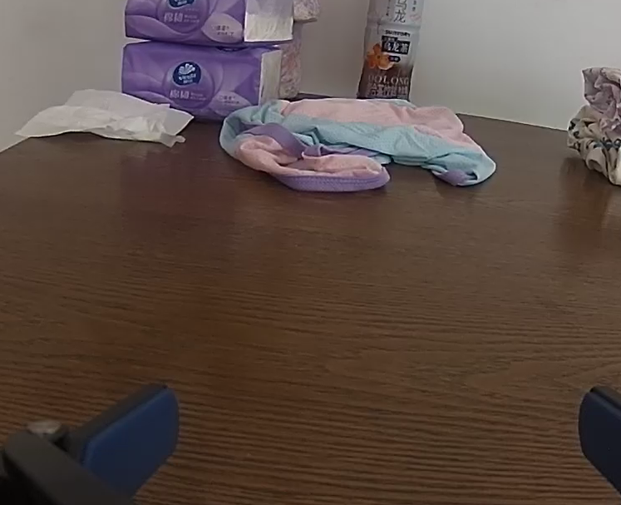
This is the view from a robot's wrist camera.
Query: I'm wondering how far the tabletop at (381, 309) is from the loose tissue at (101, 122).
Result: 338 millimeters
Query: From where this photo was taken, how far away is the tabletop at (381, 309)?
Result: 277 millimeters
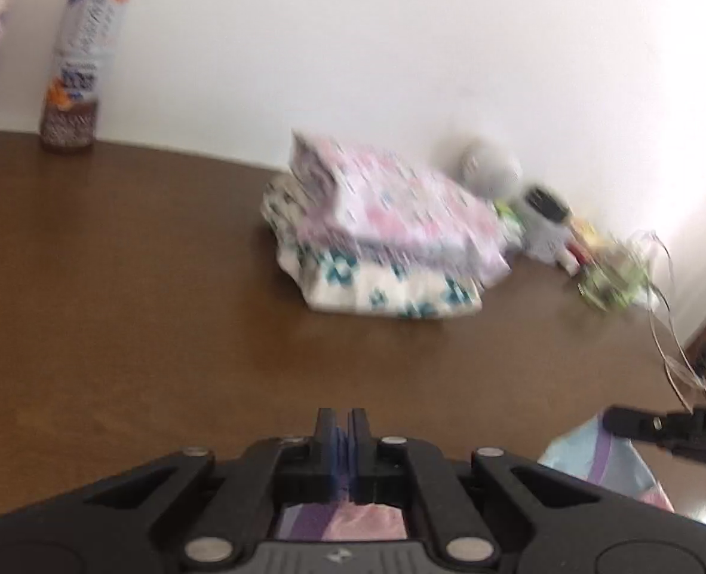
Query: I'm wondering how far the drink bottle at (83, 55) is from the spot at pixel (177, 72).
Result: 117 millimeters
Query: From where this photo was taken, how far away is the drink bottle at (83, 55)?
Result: 307 millimeters
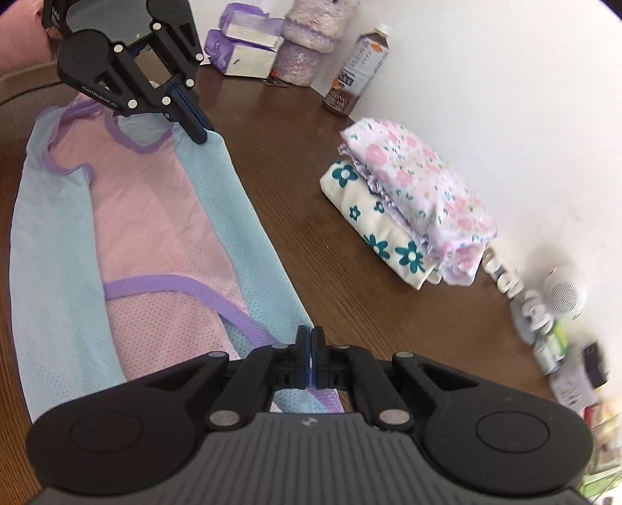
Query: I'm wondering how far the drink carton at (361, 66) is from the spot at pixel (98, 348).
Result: 554 millimeters
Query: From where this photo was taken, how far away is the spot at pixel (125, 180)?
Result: 215 millimeters
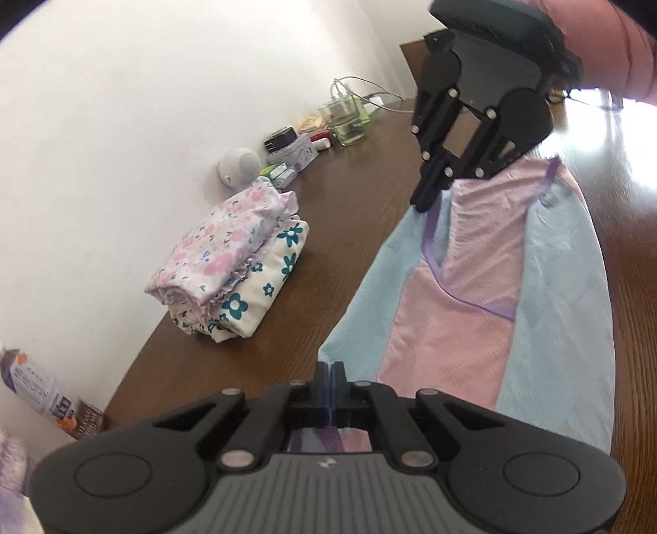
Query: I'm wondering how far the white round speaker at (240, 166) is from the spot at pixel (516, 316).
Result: 521 millimeters
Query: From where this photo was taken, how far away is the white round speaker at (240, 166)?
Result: 523 millimeters
